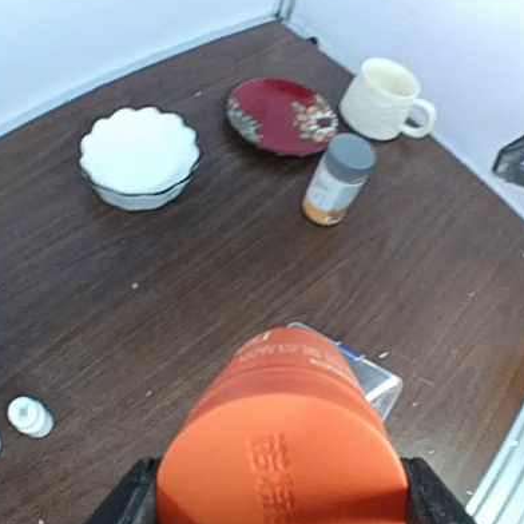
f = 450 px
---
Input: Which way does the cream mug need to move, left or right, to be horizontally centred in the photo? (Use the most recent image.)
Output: left
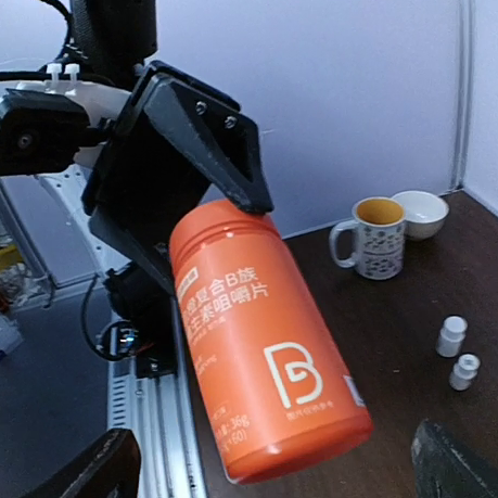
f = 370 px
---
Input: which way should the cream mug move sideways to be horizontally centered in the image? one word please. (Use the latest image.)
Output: left
